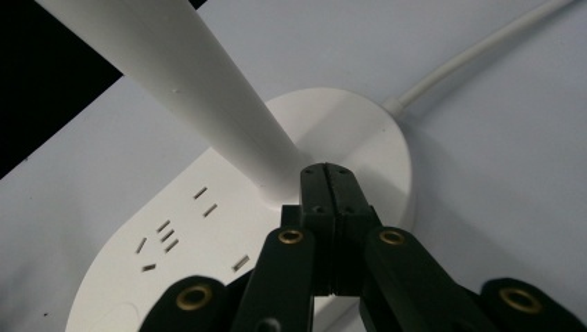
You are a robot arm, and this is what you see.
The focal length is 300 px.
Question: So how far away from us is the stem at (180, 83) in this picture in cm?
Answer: 7.0

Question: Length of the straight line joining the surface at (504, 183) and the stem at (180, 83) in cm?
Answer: 13.1

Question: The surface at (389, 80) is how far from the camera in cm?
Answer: 17.5

